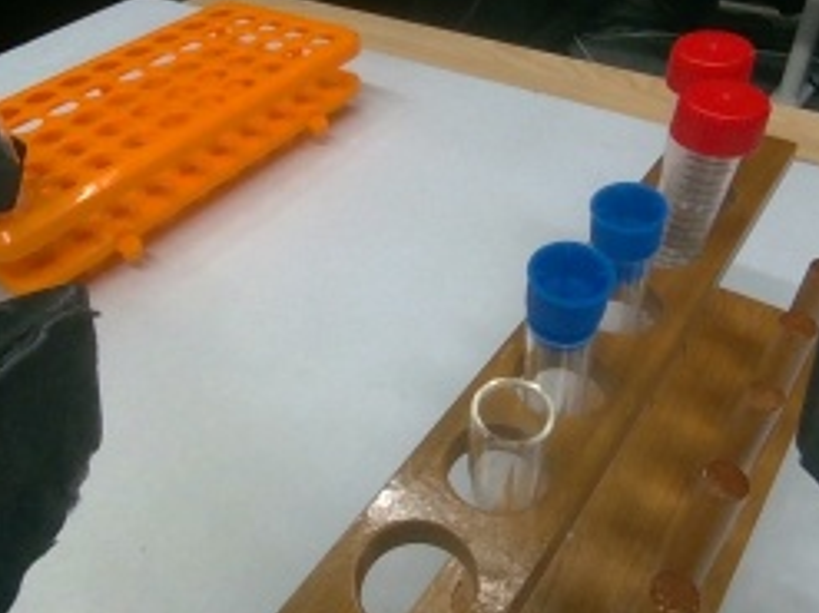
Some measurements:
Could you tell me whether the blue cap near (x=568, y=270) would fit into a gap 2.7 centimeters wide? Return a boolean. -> true
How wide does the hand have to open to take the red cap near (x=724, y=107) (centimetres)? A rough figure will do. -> About 2 centimeters.
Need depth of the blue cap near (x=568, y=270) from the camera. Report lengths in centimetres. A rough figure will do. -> It's 14 centimeters away.
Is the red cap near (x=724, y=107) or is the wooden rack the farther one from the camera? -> Farther: the wooden rack
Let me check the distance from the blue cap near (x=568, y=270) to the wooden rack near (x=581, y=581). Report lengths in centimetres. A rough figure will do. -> Roughly 11 centimeters.
